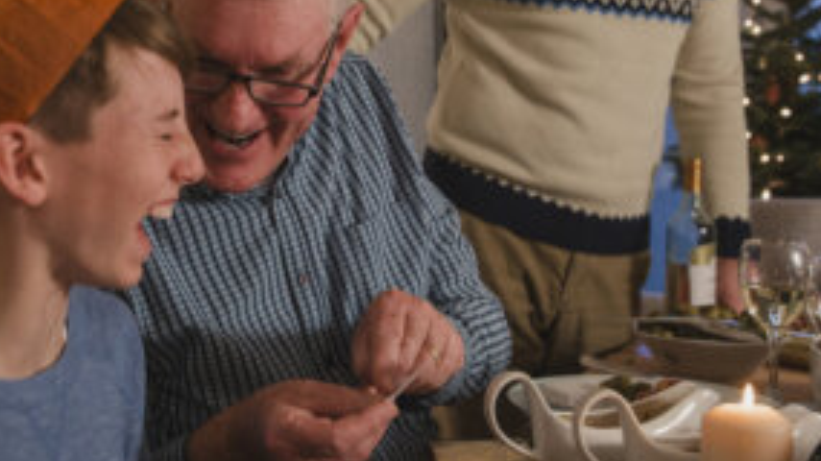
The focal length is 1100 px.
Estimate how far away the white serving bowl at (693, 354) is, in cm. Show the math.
Opposite edges: (636, 337), (767, 358)
Real span ~ 15.9 cm
Span in the image = sqrt((767 - 636)**2 + (358 - 337)**2) = 133 px
Depth = focal length * real span / span in the image = 1100 * 15.9 / 133 = 131.5 cm
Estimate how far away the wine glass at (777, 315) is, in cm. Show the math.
Opposite edges: (775, 240), (775, 394)
Real span ~ 18.3 cm
Span in the image = 394 - 240 = 154 px
Depth = focal length * real span / span in the image = 1100 * 18.3 / 154 = 130.7 cm
